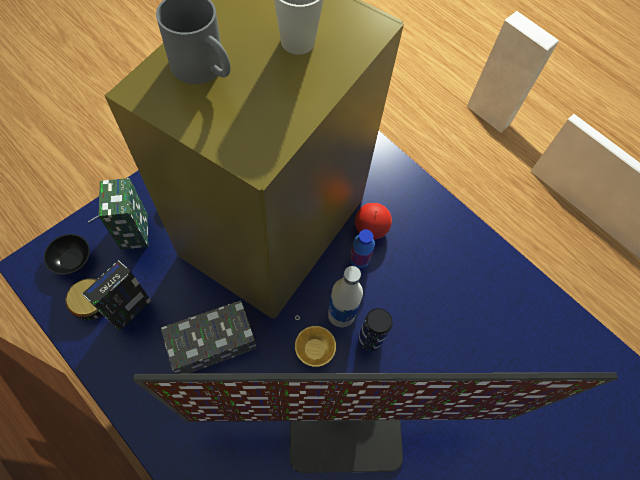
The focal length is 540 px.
Let me know the depth of the bowl at pixel <315, 346>. (Unit: millimetres)
Answer: ~1143 millimeters.
Let me know the depth of the box at pixel <117, 295>. (Unit: millimetres)
Answer: ~1040 millimeters.
Let me know the depth of the surface at <107, 397>. (Unit: millimetres)
Answer: ~1082 millimeters.
Let me know the depth of the surface at <431, 387>. (Unit: millimetres)
Answer: ~698 millimeters.
